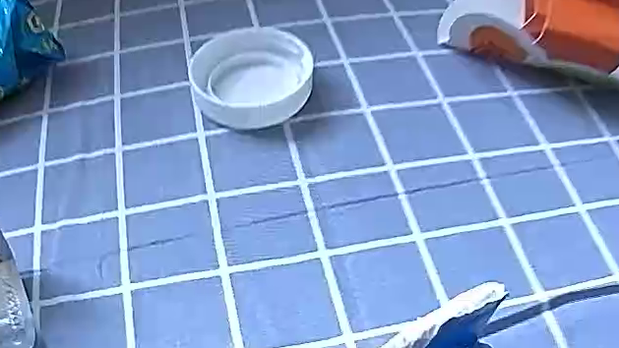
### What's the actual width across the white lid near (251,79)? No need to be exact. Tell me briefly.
Best guess: 39 millimeters.

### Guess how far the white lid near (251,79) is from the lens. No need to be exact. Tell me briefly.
Roughly 194 millimeters.

